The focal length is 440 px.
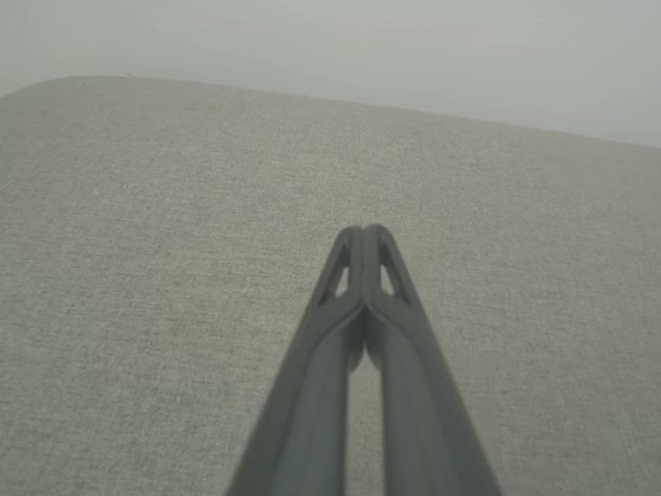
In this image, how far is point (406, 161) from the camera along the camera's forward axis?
36.5 cm

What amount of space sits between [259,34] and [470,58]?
31.2cm

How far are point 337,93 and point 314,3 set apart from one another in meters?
0.131

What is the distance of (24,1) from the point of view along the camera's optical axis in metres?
0.633

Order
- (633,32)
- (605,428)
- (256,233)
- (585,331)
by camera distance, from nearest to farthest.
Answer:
1. (605,428)
2. (585,331)
3. (256,233)
4. (633,32)

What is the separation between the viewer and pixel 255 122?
409 millimetres

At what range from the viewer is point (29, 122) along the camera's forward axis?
394mm

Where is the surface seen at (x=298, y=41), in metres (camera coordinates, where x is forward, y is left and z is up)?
(0.616, 0.048, 0.302)

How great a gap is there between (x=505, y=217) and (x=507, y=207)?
1.4 centimetres

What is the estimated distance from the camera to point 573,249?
28.8cm

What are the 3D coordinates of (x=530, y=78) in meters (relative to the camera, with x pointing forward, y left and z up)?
(0.600, -0.300, 0.255)

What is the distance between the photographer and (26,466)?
186mm

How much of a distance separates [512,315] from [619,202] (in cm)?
18.6

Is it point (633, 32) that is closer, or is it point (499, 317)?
point (499, 317)

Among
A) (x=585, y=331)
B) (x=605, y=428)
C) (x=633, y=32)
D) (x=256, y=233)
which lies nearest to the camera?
(x=605, y=428)

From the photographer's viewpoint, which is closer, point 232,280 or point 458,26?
point 232,280

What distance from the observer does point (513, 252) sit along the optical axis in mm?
282

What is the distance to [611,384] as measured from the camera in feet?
0.713

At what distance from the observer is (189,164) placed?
0.339m

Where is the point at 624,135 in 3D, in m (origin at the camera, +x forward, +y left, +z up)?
(0.636, -0.477, 0.181)

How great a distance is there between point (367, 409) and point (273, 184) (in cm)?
18.1

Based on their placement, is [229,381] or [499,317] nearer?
[229,381]

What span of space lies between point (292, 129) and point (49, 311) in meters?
0.244
